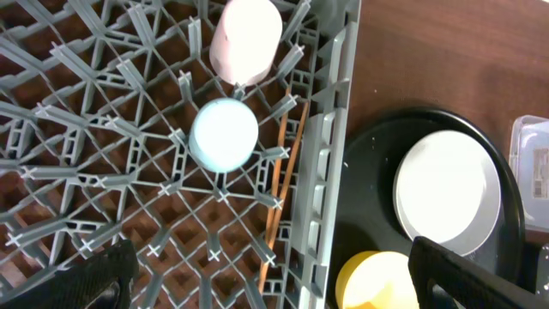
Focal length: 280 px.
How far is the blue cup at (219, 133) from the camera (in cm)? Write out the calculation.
Actual size ~ 6.0 cm
Edges: (193, 122), (254, 148)
Size in pixels = sqrt((254 - 193)**2 + (148 - 122)**2) = 66 px
Depth = focal length * actual size / size in pixels = 280 * 6.0 / 66 = 25.5 cm
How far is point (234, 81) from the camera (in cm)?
33.2
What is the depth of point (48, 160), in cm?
29.9
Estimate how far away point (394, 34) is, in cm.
43.3
